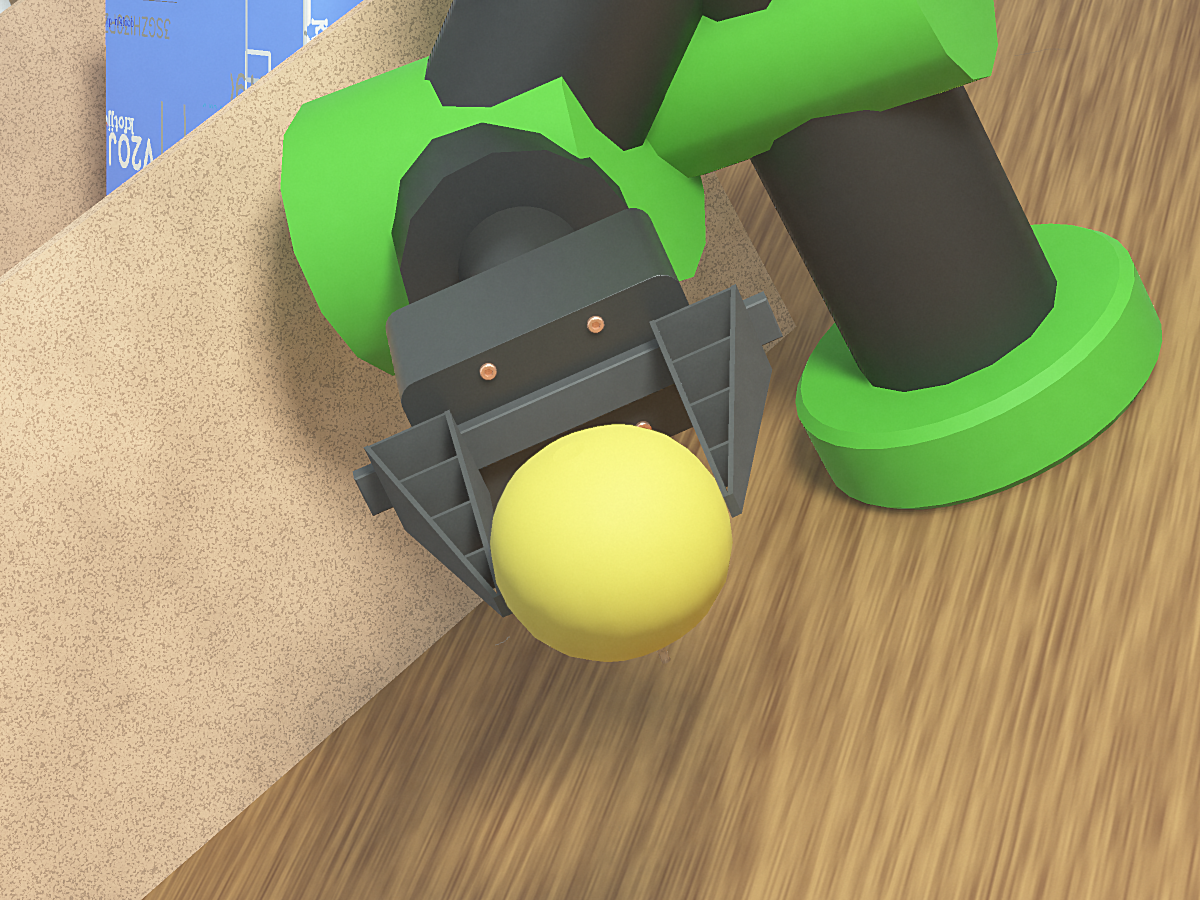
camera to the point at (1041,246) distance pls Maybe 45.0 inches.
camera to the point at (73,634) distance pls Maybe 43.4 inches.
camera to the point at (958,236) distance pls Maybe 42.0 inches.
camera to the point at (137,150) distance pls Maybe 50.6 inches.
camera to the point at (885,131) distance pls Maybe 41.1 inches.
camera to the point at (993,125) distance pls Maybe 52.3 inches.
